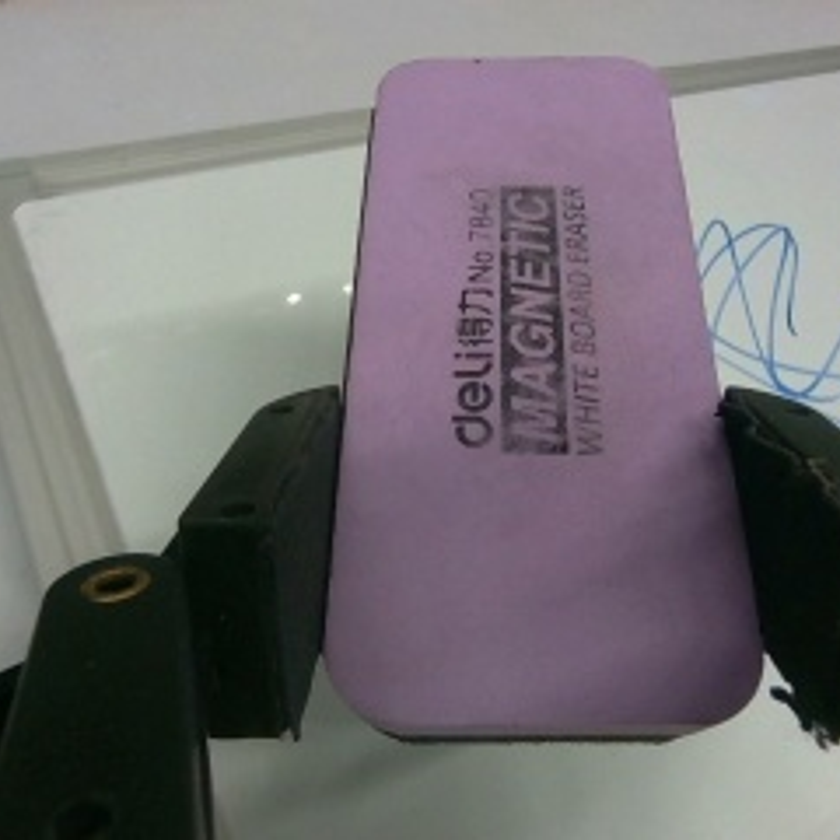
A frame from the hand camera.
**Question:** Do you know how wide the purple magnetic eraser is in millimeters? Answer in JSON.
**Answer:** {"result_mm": 44}

